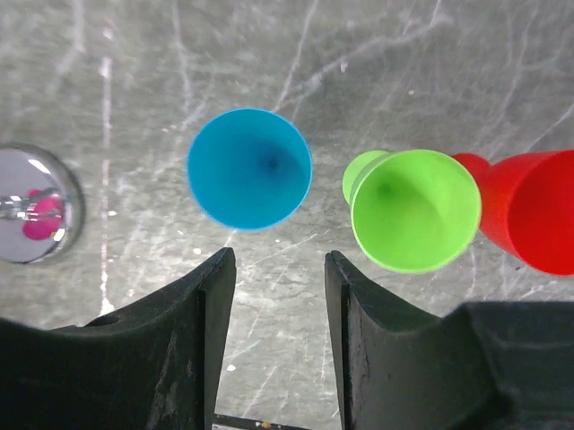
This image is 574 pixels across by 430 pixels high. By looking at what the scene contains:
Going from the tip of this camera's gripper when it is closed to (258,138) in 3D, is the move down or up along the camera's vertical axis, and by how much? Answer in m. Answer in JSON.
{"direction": "up", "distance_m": 0.080}

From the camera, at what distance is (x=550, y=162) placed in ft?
0.75

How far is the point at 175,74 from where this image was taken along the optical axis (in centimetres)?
38.4

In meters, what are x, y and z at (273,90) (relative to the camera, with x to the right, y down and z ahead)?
(-0.021, -0.133, 0.381)

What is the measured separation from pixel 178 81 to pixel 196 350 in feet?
1.17

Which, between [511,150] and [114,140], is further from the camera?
[114,140]

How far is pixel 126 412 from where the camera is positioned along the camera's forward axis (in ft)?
0.20

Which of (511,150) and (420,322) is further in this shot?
(511,150)

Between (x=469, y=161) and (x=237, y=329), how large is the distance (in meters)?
0.33

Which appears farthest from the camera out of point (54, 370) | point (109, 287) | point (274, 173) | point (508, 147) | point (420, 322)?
point (109, 287)

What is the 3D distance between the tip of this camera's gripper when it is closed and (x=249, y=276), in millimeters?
286

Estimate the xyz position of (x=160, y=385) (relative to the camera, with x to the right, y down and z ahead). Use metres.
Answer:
(-0.027, 0.035, 0.070)

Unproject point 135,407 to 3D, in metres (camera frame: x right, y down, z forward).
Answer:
(-0.029, 0.036, 0.065)

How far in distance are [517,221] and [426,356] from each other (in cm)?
25.4

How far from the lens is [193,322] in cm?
9.3

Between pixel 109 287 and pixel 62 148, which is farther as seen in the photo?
pixel 109 287

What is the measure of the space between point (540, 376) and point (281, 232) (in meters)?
0.38

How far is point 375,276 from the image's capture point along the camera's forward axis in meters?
0.41

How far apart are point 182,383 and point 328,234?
331 mm

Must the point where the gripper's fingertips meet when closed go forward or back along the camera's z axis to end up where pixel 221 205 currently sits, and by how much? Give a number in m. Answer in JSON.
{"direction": "forward", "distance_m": 0.108}

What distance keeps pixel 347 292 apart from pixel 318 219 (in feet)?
1.01

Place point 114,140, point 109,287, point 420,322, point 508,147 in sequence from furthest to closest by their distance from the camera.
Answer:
1. point 109,287
2. point 114,140
3. point 508,147
4. point 420,322

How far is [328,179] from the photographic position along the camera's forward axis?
0.40 metres

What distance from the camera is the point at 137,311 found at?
0.277 ft

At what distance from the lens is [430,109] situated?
37.4 cm

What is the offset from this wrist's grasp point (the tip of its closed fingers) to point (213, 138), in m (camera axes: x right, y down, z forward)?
(-0.054, -0.069, 0.100)

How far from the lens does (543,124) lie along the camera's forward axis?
1.213 feet
